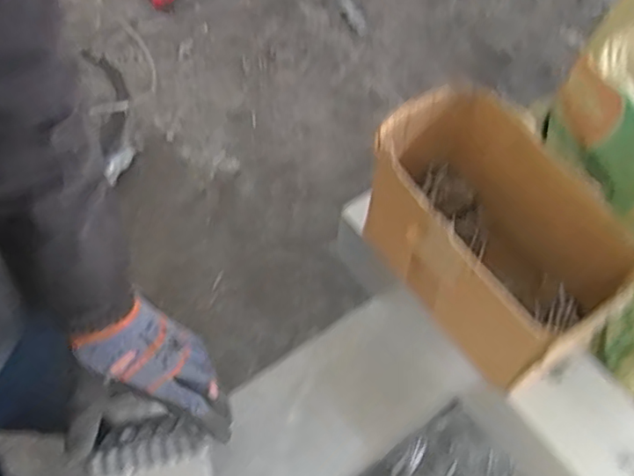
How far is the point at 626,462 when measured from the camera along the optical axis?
22.06 inches

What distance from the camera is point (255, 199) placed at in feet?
5.18

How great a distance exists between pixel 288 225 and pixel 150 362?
1014 mm

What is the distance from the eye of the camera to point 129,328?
1.756ft

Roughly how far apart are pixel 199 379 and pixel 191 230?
1011 mm

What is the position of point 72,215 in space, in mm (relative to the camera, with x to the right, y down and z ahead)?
(-196, -18, 479)

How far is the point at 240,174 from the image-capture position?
63.92 inches

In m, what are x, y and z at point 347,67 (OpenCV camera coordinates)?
(0.096, -0.532, 1.864)

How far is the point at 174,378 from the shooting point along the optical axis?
21.27 inches

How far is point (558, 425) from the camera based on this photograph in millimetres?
575

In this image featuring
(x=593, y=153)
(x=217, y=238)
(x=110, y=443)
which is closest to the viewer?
(x=110, y=443)

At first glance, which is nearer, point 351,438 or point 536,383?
point 536,383

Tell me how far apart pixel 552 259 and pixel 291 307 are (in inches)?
34.74

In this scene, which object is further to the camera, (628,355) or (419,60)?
(419,60)

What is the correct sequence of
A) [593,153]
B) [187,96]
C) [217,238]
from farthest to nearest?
[187,96]
[217,238]
[593,153]

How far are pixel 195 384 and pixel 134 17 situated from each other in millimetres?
1672

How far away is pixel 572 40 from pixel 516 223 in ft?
5.13

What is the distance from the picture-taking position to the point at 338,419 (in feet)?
2.21

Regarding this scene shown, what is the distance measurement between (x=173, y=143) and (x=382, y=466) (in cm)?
101.1

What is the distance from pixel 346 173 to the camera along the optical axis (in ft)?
5.43

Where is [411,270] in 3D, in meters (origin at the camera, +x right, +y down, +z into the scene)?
(0.097, 0.033, 0.614)

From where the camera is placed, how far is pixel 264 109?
71.65 inches

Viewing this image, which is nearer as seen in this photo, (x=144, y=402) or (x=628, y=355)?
(x=144, y=402)
